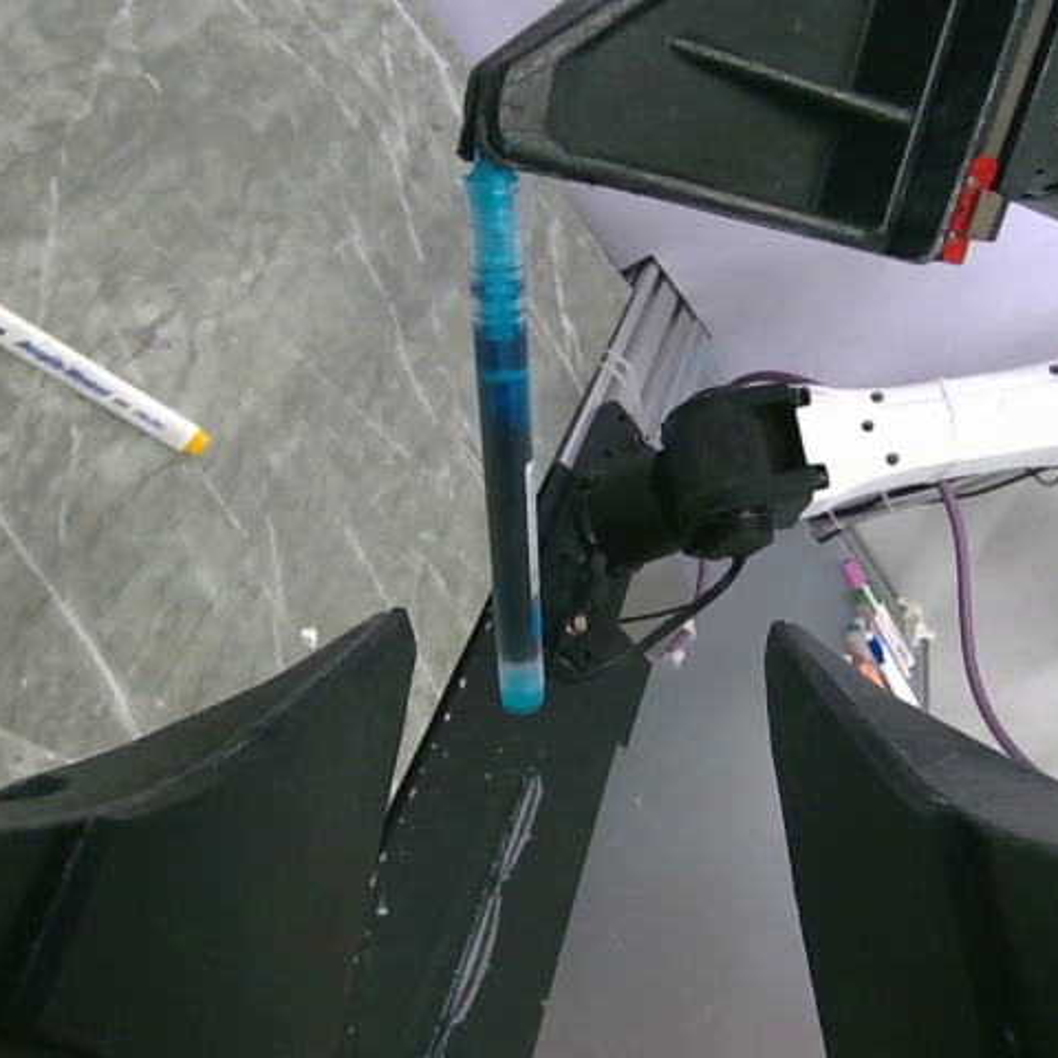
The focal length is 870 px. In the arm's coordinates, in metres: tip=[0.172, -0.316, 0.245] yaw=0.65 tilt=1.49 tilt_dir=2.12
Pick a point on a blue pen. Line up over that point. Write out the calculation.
Blue pen: at (505, 441)
Where the gripper would land: (55, 826)
Offset right in the picture: about -0.022 m (measured parallel to the ground, though from here the point appears right of the landing spot)
Offset up in the picture: about 0.028 m
Picture right, in the arm's axes = (cos(yaw), sin(yaw)) = (cos(0.65), sin(0.65)) = (0.796, 0.605)
Picture up, in the arm's axes = (-sin(yaw), cos(yaw)) = (-0.605, 0.796)
Move = offset right * picture right + offset up * picture up = -0.022 * (0.796, 0.605) + 0.028 * (-0.605, 0.796) = (-0.034, 0.009) m
Target = tip + move = (0.172, -0.316) + (-0.034, 0.009) = (0.138, -0.307) m
Distance to move = sqrt((-0.034)^2 + 0.009^2) = 0.035 m
Already lined up (within 0.02 m)? 0.035 >= 0.02, so no
